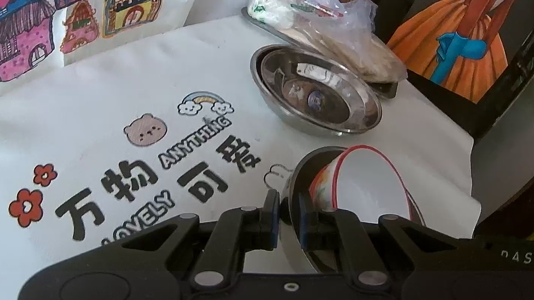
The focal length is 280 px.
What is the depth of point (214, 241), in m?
0.077
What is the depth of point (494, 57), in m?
0.887
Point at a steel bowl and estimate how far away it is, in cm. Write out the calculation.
Pixel: (318, 96)
Edges: (251, 62), (376, 125)
Apparent size = √((376 - 251)² + (125 - 62)²) = 140 px
True size ≈ 16.0 cm
Depth = focal length · true size / apparent size = 280 · 16.0 / 140 = 32.0 cm
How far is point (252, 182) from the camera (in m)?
0.231
